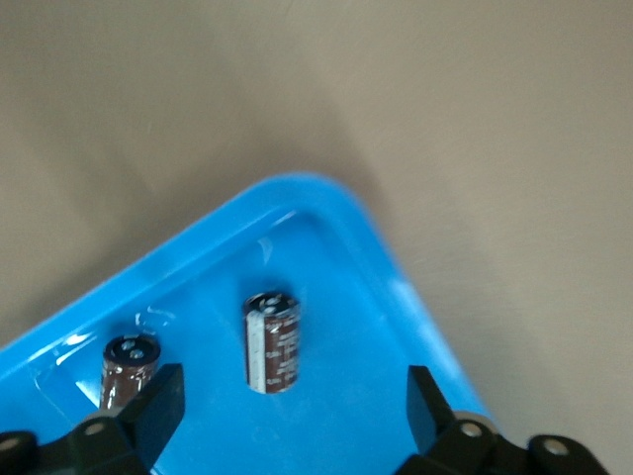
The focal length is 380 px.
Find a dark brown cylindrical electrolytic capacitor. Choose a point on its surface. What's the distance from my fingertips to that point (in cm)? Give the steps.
Where the fingertips would meet: pixel (295, 386), depth: about 16.4 cm
Dark brown cylindrical electrolytic capacitor: pixel (271, 314), depth: about 20.5 cm
Forward = object depth - fingertip depth = 20.5 - 16.4 = 4.1 cm
Right of the fingertips: about -1.5 cm
Down from the fingertips: about -2.4 cm
Total distance = sqrt(forward^2 + right^2 + down^2) = sqrt(4.1^2 + (-1.5)^2 + (-2.4)^2) = 5.0 cm
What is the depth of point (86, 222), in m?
0.211
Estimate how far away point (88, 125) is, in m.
0.195
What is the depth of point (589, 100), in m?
0.179
